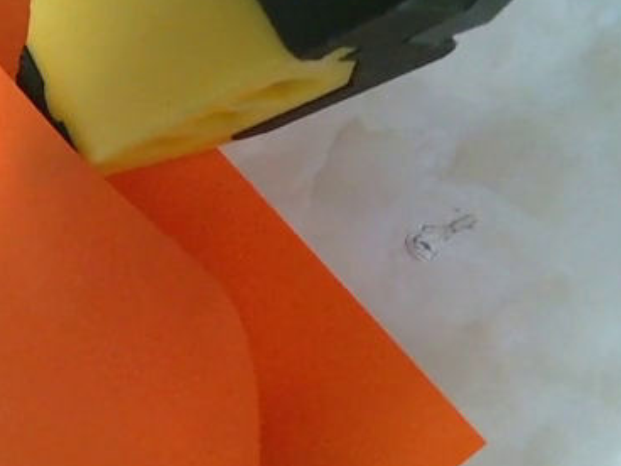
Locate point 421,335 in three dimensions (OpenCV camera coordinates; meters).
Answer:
(0.022, 0.021, 0.138)

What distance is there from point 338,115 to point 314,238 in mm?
28

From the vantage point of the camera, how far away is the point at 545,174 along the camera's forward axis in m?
0.140

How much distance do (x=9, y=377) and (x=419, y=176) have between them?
10.0 cm

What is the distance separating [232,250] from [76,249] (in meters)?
0.034

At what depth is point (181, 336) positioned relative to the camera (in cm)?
13.4

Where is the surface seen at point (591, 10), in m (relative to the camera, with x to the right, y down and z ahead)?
(0.056, -0.044, 0.146)

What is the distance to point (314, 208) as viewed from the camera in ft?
0.482

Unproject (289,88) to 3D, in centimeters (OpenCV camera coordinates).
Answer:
(-0.3, -1.7, 8.2)

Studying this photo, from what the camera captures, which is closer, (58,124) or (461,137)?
(58,124)

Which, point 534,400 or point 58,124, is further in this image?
point 534,400

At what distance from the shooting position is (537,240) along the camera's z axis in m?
0.138

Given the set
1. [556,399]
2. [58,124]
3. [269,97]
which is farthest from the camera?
[556,399]

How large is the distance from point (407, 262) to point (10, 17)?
12.0cm

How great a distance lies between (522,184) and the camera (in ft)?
0.462

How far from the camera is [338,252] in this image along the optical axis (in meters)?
0.144

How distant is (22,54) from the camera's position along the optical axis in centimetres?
10.5

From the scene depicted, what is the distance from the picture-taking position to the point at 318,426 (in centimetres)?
13.7

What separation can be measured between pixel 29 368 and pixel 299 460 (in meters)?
0.062

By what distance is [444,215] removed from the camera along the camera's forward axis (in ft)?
0.466

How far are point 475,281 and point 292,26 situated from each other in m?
0.085

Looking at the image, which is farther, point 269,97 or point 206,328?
point 206,328

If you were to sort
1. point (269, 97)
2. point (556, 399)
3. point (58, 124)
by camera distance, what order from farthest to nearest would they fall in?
point (556, 399), point (58, 124), point (269, 97)
